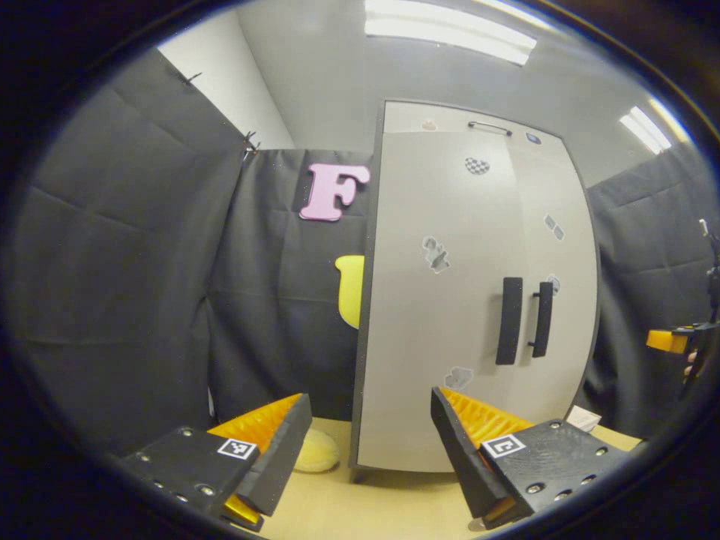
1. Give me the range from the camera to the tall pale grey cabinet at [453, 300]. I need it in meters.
Approximately 0.39 m.
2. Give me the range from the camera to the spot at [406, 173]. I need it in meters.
Approximately 0.43 m.
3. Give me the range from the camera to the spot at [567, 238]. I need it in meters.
Approximately 0.41 m.
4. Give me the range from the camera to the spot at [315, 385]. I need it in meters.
Approximately 0.86 m.
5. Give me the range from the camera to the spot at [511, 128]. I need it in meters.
Approximately 0.44 m.
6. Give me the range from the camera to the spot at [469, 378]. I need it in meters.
Approximately 0.37 m.
